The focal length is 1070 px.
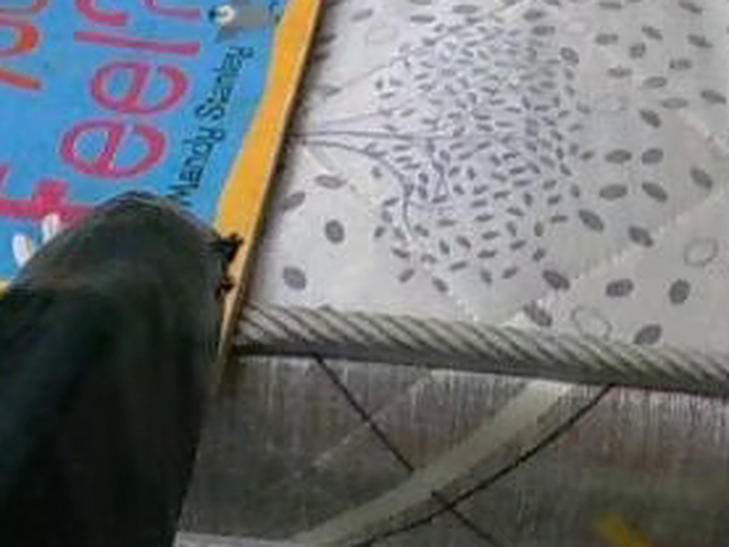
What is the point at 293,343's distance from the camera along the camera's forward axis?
0.27 meters

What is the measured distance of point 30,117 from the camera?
0.30m

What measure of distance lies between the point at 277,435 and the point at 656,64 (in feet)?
0.53

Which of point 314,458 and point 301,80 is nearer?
point 314,458

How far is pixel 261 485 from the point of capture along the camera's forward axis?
10.93 inches

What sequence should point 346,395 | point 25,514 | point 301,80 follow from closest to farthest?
point 25,514 < point 346,395 < point 301,80

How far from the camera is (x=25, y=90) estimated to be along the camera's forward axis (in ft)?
0.99

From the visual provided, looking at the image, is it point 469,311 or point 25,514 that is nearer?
point 25,514

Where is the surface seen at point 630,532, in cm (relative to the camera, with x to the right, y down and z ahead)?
(6.7, 6.5, 27.0)

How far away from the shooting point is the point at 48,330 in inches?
2.85

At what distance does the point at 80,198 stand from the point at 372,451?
0.10m

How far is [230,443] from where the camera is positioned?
27.1cm

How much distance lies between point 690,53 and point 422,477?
0.16m

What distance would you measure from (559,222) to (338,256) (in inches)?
2.35

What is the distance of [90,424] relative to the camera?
7.1 centimetres

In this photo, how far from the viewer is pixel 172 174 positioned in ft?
0.94

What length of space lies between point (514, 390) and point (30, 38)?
6.73 inches

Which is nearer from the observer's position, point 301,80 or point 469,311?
point 469,311

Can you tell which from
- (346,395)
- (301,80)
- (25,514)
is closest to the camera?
(25,514)

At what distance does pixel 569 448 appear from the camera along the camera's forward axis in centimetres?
26.2

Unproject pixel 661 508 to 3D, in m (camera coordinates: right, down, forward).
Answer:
(0.074, 0.059, 0.265)

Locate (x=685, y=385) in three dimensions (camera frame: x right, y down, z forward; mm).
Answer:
(78, 27, 257)
